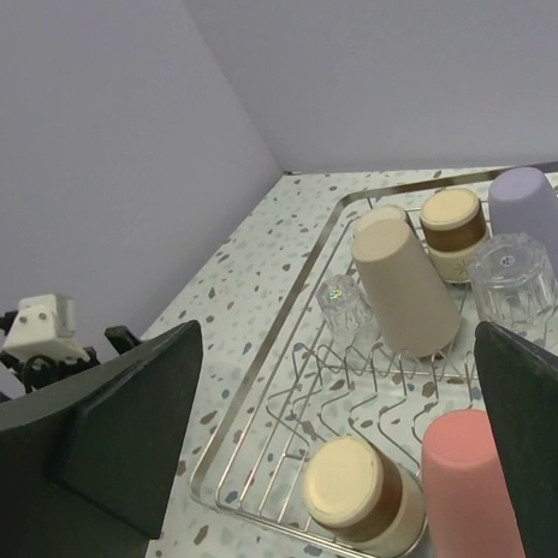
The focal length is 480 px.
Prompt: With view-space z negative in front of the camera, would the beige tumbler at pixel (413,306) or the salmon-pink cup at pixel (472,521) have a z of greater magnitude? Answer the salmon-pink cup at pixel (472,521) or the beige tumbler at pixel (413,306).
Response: The beige tumbler

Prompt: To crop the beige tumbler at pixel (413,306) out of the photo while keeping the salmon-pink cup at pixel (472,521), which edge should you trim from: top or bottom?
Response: Top

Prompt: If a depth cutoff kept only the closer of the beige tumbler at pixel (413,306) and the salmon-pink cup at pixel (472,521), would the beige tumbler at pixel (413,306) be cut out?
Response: Yes

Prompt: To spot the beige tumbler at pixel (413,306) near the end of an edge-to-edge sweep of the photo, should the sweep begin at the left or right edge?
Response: Left

